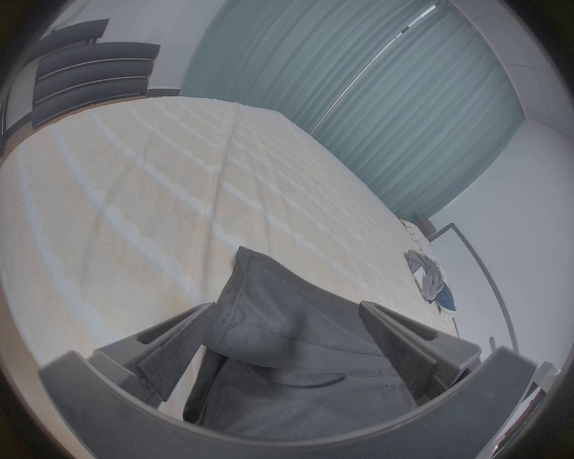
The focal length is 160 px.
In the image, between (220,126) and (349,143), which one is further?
(349,143)

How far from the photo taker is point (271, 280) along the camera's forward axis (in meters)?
0.151

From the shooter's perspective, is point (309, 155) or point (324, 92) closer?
point (309, 155)

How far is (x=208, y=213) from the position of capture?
0.558ft

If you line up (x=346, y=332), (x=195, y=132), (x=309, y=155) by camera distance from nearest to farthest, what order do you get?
(x=346, y=332) < (x=195, y=132) < (x=309, y=155)

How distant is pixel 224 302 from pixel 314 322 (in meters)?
0.096

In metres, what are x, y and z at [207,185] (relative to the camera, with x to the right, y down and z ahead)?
(-0.108, -0.062, 0.195)

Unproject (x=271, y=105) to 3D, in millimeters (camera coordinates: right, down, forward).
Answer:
(-143, -1168, 1208)

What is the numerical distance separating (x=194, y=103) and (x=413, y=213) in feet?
7.222

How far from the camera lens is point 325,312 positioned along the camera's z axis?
0.548 ft

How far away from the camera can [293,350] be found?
4.64 inches

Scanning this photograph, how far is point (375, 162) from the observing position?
1.308m

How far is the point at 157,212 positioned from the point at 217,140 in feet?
0.718

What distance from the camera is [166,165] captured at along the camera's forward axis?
0.169 m

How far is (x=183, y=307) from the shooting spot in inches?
4.05

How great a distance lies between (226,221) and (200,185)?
0.066 m

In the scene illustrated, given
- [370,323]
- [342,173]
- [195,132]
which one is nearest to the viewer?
[370,323]

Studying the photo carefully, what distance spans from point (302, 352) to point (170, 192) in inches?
8.69

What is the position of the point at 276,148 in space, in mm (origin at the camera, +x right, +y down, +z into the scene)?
(-29, -253, 443)

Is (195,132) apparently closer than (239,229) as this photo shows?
No

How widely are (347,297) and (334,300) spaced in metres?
0.051

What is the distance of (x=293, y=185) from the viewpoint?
34.2 cm

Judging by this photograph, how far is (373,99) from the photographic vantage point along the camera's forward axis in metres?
0.981
